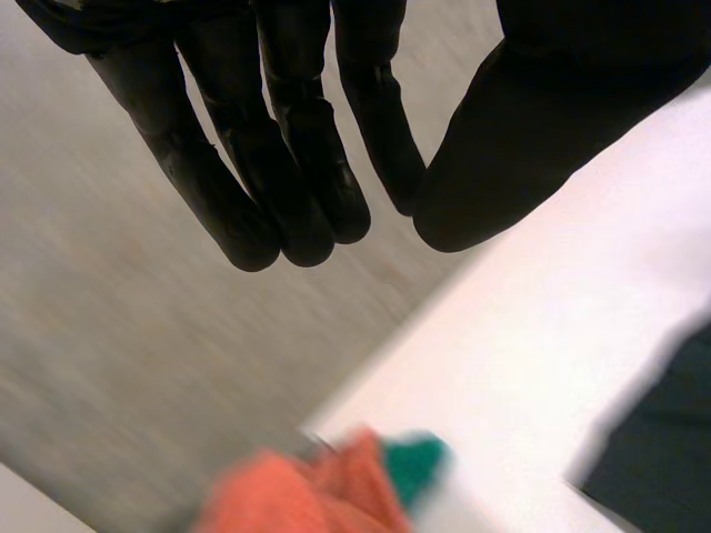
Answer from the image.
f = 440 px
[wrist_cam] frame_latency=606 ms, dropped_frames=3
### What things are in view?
A black robotic hand, a white surface, a grey floor, a crumpled orange item, something green and a dark flat item.

### is the camera less than 30 centimetres away from the spot @ 413,464
no

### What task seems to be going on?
Possibly handling cloth on a table

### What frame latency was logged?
606 ms

### What is the distance between the camera and the surface at 451,500? (in centimeters) No need to be exact. Say it as you would aloud.
fifty-one centimetres

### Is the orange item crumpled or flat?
Crumpled

